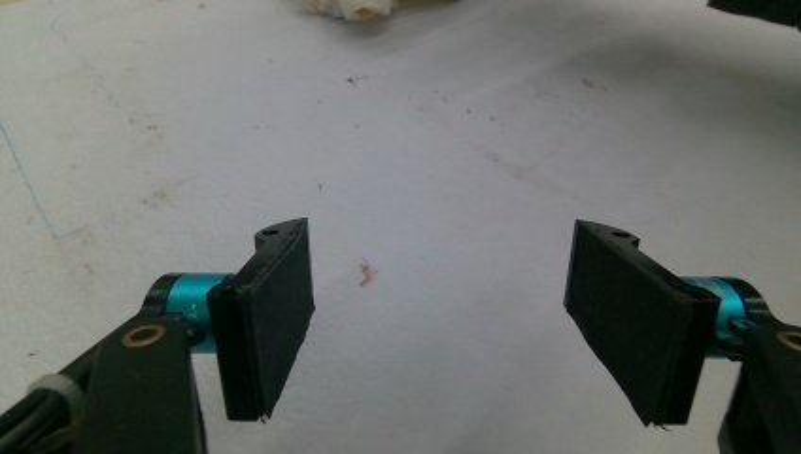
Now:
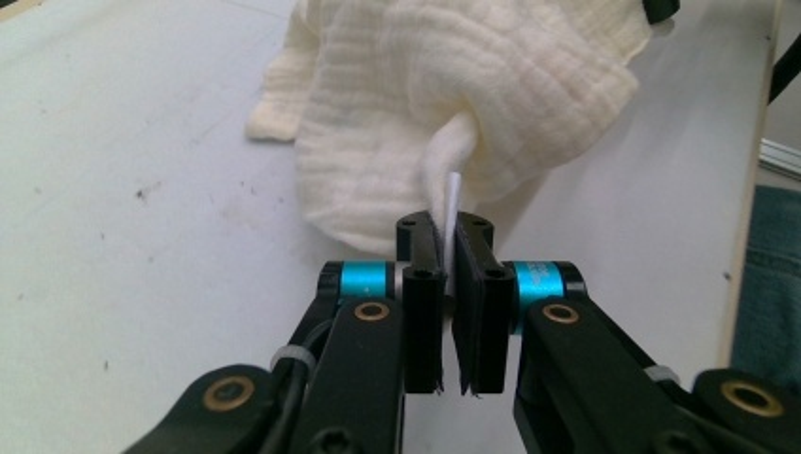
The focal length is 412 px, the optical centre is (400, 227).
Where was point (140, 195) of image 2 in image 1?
[350, 81]
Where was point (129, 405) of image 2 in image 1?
[334, 218]
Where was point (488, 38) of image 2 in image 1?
out of view
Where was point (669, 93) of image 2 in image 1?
out of view
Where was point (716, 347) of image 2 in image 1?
out of view
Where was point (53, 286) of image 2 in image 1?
[279, 126]
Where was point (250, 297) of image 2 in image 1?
[436, 172]
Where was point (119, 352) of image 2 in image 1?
[328, 182]
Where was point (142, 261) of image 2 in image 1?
[349, 127]
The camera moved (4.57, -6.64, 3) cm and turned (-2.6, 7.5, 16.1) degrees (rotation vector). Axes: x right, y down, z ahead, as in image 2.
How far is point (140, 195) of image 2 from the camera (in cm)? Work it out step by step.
Match in image 1: (350, 81)
Lens distortion: small
Corrected for the turn = (350, 81) rotated by (2.6, -7.5, -16.1) degrees = (250, 83)
Parallax in y = 83 - 195 = -112 px
Pixels from centre = 83 - 227 = -144 px
Depth = (focal length · move down - pixels from centre · move ahead) / parallax = (412 · (-6.64) - (-144) · 3) / (-112) = (-2735.68 - (-432)) / (-112) = -2303.68 / (-112) = 20.6 cm
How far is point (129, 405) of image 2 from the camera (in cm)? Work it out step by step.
Match in image 1: (334, 218)
Lens distortion: small
Corrected for the turn = (334, 218) rotated by (2.6, -7.5, -16.1) degrees = (275, 226)
Parallax in y = 226 - 405 = -179 px
Pixels from centre = 226 - 227 = -1 px
Depth = (focal length · move down - pixels from centre · move ahead) / parallax = (412 · (-6.64) - (-1) · 3) / (-179) = (-2735.68 - (-3)) / (-179) = -2732.68 / (-179) = 15.3 cm
